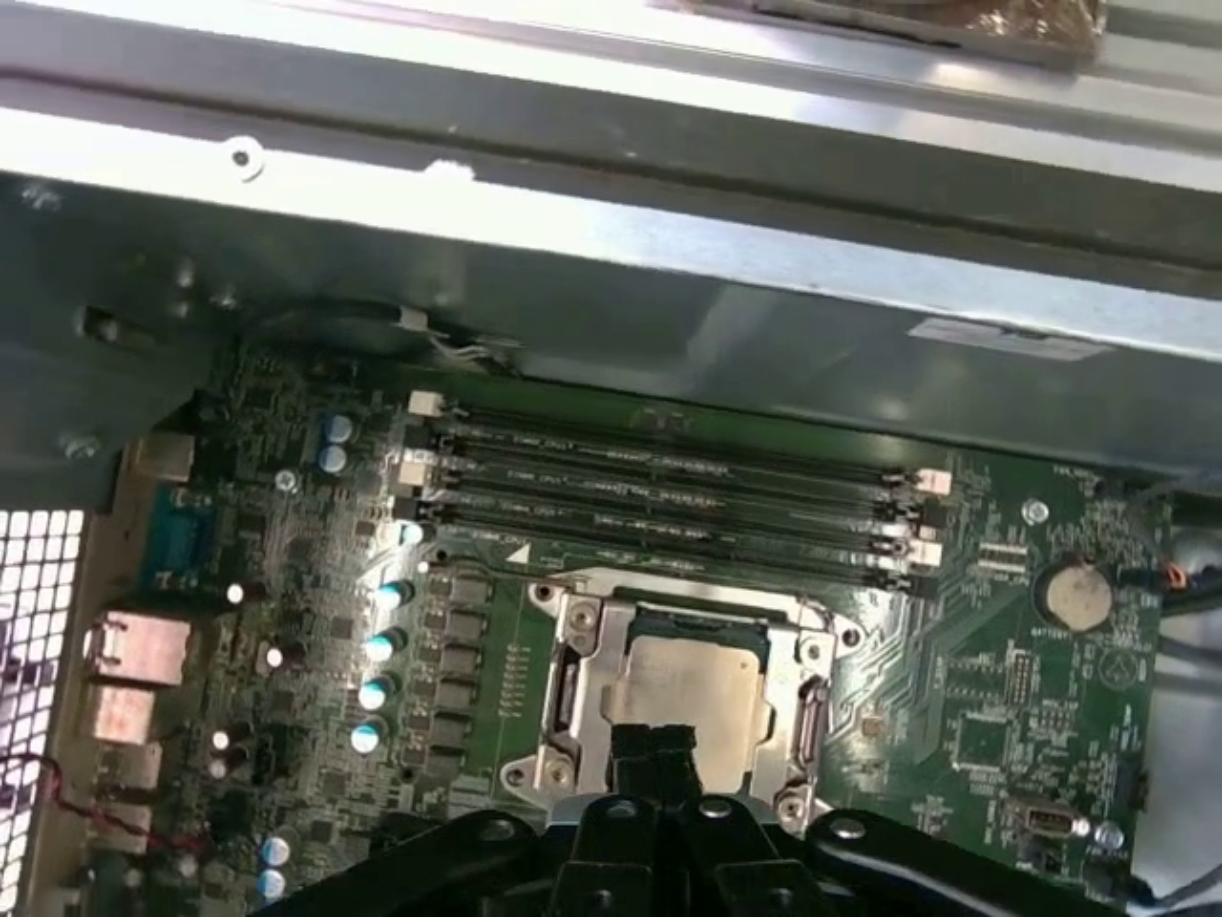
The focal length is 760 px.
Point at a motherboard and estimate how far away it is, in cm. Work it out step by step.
Position in the image: (417, 577)
Opposite edges: (100, 623), (1149, 708)
Apparent size = sqrt((1149 - 100)^2 + (708 - 623)^2) = 1052 px
Real size ≈ 30.4 cm
Distance from the camera = focal length * real size / apparent size = 760 * 30.4 / 1052 = 22.0 cm
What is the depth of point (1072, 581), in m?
0.226
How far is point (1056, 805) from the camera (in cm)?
22.2
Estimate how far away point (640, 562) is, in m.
0.229
